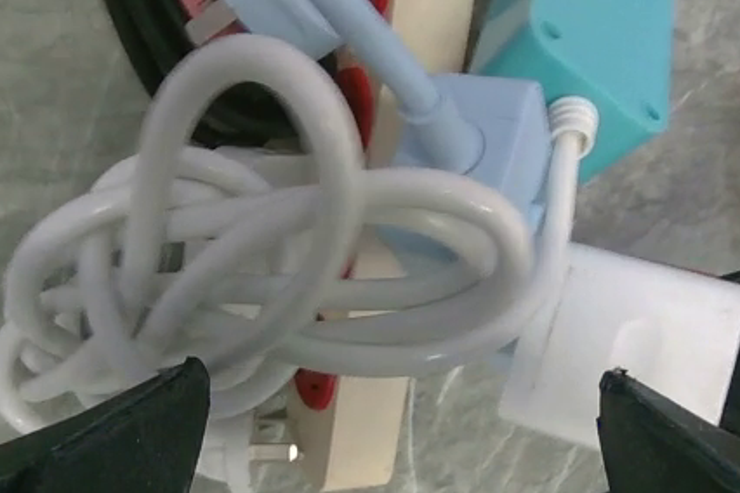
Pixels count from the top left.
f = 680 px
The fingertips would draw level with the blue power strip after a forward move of 10.9 centimeters.
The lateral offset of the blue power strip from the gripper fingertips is 4.9 centimeters to the right.
